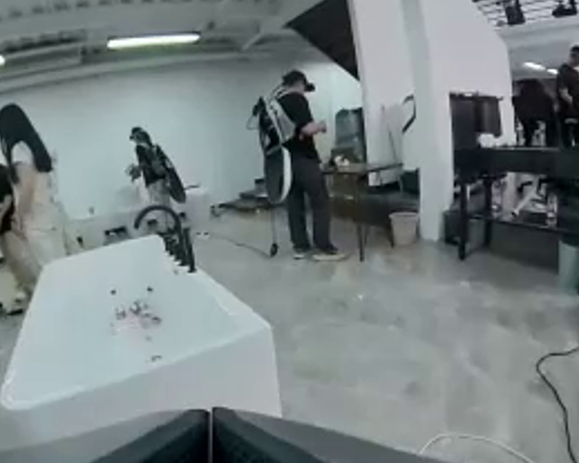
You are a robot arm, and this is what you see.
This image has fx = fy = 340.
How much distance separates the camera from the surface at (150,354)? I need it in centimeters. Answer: Around 156.5 cm.
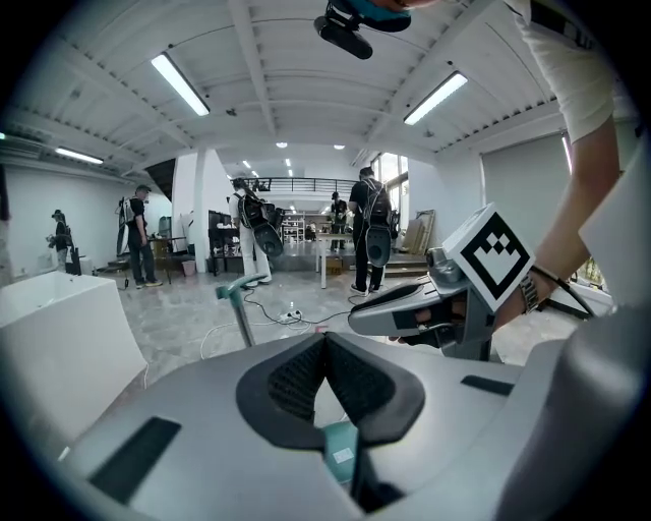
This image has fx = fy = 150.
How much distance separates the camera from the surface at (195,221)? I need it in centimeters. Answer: Around 260.4 cm.
